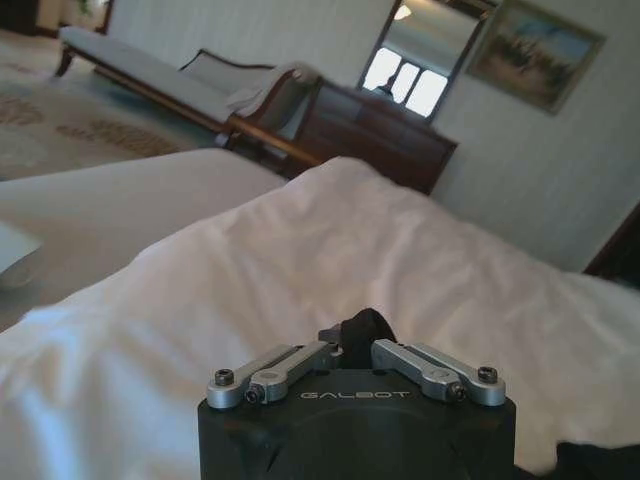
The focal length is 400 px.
When point [342, 119] and point [569, 314] are compared by distance to the camera, the closer is point [569, 314].
The distance between the lens and point [416, 180] is 9.8 feet.
From the viewpoint of this photo, point [609, 138] is 10.0 feet away.
Along the camera's viewing axis, point [67, 325] is 0.9 feet out.
Looking through the camera, point [257, 338] is about 1.2 feet away.
The range from the camera to point [279, 43] is 10.8 feet.
